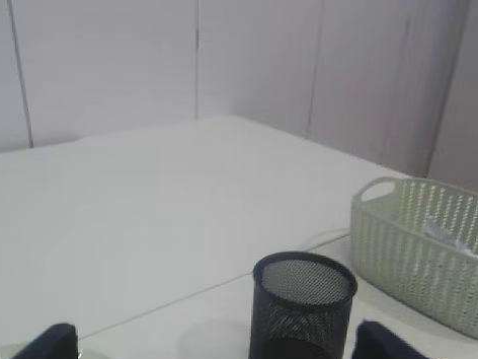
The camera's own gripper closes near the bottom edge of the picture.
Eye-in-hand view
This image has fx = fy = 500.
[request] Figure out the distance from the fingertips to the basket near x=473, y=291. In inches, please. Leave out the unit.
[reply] 17.0
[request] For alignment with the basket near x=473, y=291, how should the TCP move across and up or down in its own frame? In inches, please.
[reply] 9.7 to the right; 6.0 down
